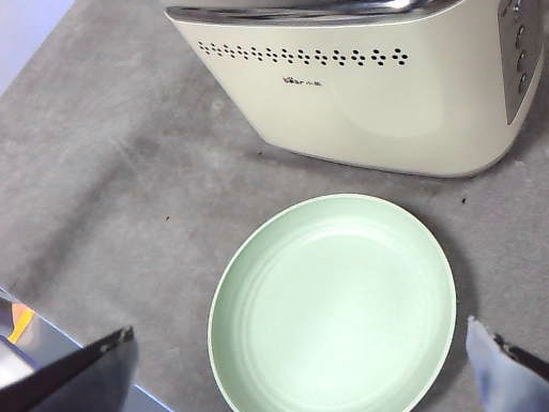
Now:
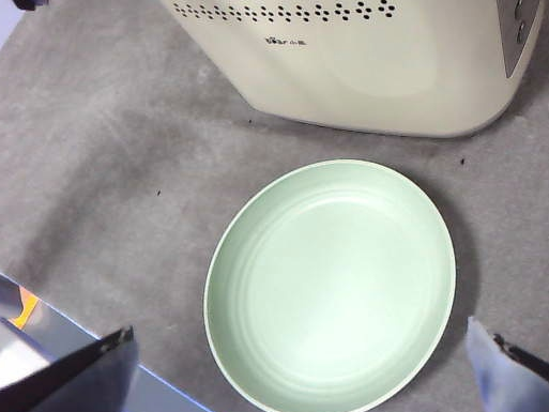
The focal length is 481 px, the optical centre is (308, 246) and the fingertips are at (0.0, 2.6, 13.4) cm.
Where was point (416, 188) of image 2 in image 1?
[419, 224]
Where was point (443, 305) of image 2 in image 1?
[443, 338]
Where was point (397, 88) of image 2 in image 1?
[405, 129]
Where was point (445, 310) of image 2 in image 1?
[445, 343]
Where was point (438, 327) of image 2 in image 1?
[438, 360]
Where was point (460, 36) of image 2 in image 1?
[466, 85]
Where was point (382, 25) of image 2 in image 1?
[395, 71]
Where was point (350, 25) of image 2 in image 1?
[365, 70]
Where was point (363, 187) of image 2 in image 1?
[367, 221]
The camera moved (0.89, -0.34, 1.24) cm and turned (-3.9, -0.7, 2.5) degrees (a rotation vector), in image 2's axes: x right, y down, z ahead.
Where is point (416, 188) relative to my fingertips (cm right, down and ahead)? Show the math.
Match in image 1: (419, 224)
Lens distortion: small
With the camera's turn undone = (419, 224) rotated by (3.9, 0.7, -2.5) degrees = (424, 186)
Disparity in x = 424 − 416 = 8 px, too small to triangulate
Depth ≈ 35.4 cm
Right of the camera = (x − centre x) × depth / focal length = (416 − 308) × 35.4 / 481 = 7.9 cm
Down from the camera = (y − centre y) × depth / focal length = (188 − 246) × 35.4 / 481 = -4.3 cm
From the fingertips = (right, down, depth) − fingertips = (7.9, -4.3, 35.4) − (0.0, 2.6, 13.4) = (7.9, -6.9, 22.0) cm
Between the fingers? no
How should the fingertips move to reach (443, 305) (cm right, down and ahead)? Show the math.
Match in image 1: (443, 338)
Lens distortion: small
With the camera's turn undone = (443, 338) rotated by (3.9, 0.7, -2.5) degrees = (451, 299)
Disparity in x = 451 − 443 = 8 px, too small to triangulate
Depth ≈ 32.0 cm
Right of the camera = (x − centre x) × depth / focal length = (443 − 308) × 32.0 / 481 = 9.0 cm
Down from the camera = (y − centre y) × depth / focal length = (305 − 246) × 32.0 / 481 = 3.9 cm
From the fingertips = (right, down, depth) − fingertips = (9.0, 3.9, 32.0) − (0.0, 2.6, 13.4) = (9.0, 1.3, 18.6) cm
Between the fingers? no
